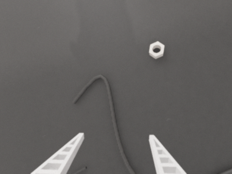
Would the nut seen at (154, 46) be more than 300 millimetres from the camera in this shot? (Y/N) N.
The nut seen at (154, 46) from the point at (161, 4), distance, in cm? 7.1 centimetres.
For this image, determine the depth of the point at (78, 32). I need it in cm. 22.8 centimetres.
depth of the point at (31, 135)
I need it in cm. 23.3 centimetres.
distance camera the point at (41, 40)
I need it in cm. 25.3 centimetres.
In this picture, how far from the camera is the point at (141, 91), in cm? 18.1 centimetres.
